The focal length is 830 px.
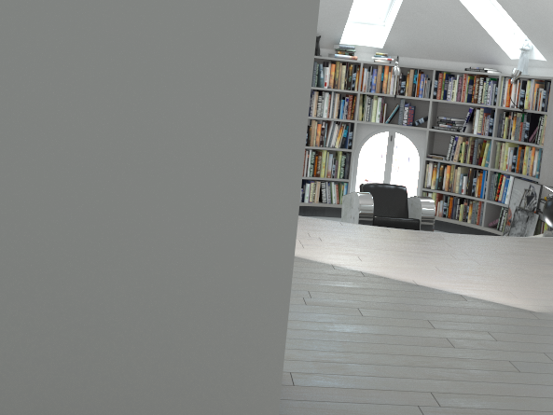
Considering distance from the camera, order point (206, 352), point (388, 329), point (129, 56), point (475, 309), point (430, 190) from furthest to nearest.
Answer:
point (430, 190)
point (475, 309)
point (388, 329)
point (206, 352)
point (129, 56)

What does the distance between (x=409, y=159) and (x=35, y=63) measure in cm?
3418

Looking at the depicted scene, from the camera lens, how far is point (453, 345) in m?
3.65

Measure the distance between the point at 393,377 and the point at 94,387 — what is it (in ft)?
4.07

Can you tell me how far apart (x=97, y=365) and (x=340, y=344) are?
136cm

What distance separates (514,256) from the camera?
572cm

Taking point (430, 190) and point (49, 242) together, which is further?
point (430, 190)

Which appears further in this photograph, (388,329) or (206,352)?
(388,329)

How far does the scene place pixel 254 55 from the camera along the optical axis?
231 cm

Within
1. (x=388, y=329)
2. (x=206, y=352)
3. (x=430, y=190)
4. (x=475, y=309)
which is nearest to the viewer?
(x=206, y=352)

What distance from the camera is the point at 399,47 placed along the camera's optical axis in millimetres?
10562

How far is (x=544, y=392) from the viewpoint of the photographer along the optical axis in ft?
10.4

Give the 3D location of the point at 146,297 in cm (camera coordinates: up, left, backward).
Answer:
(-26, 37, -240)

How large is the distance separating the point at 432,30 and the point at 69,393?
850cm

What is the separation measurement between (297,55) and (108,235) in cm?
73

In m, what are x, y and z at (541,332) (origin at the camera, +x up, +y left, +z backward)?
(-0.60, -1.27, -3.97)

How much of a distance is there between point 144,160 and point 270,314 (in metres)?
0.58

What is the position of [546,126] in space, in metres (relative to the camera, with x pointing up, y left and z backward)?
(0.89, -2.99, -8.98)

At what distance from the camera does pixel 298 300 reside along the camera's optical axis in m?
4.14

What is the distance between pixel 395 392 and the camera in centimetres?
305

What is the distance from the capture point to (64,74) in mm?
2278

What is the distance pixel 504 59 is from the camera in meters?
9.97

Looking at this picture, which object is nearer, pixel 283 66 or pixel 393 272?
pixel 283 66
